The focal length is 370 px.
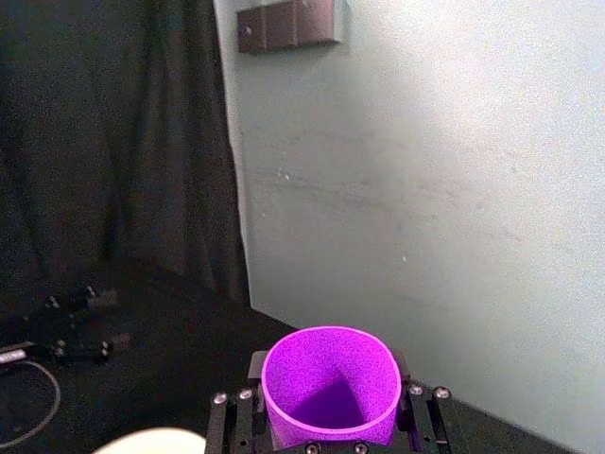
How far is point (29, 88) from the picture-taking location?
71.3 centimetres

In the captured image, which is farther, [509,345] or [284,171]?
[284,171]

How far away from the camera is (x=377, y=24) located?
691mm

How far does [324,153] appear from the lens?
0.836 meters

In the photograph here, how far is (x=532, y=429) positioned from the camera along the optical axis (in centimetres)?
71.2

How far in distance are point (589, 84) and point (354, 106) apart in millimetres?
387

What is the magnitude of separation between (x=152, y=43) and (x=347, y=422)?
912 millimetres

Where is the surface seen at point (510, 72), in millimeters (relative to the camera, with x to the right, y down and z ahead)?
(331, -246, 583)

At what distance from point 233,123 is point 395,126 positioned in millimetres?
443

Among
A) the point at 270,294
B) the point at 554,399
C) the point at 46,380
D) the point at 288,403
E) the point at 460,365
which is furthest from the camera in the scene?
the point at 270,294

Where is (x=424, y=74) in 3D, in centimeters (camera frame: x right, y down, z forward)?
(22.0, -27.5, 66.3)

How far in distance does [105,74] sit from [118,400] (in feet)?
2.181

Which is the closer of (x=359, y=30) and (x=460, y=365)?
(x=359, y=30)

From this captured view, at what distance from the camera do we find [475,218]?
67.3 centimetres

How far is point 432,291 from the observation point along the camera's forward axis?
0.761 meters

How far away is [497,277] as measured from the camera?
67.5cm

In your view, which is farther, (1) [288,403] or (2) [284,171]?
(2) [284,171]

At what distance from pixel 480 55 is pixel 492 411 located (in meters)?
0.681

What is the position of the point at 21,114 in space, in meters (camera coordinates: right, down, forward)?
(-0.542, -0.218, 0.713)

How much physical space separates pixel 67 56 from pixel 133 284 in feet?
1.571

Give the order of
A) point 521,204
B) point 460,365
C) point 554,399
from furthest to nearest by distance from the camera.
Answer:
point 460,365 > point 554,399 > point 521,204

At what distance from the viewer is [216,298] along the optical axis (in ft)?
2.319

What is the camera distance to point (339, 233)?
86.5 cm
